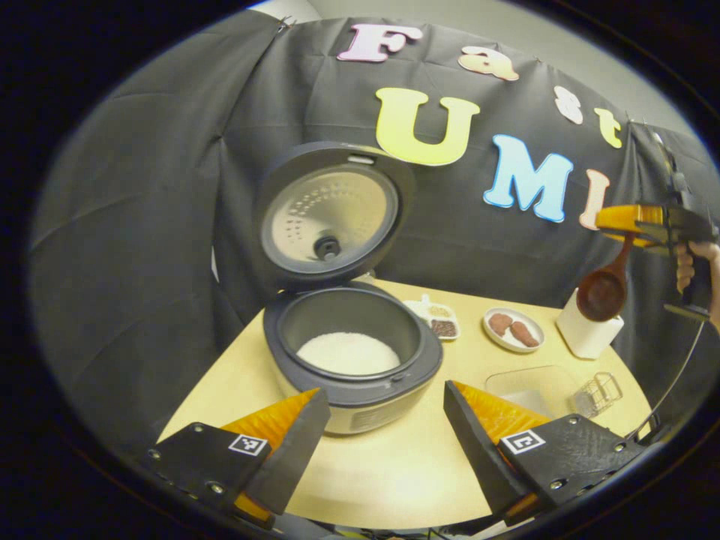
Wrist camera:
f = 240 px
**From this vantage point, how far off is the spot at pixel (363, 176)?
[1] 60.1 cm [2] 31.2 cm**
2

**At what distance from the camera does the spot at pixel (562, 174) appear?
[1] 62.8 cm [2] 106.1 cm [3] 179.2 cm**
1

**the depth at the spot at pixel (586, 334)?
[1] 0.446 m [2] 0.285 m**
1

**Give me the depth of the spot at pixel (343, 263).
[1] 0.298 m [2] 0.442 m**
2

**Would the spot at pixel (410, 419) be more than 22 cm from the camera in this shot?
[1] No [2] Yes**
2

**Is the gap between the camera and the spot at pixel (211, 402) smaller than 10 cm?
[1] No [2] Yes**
1

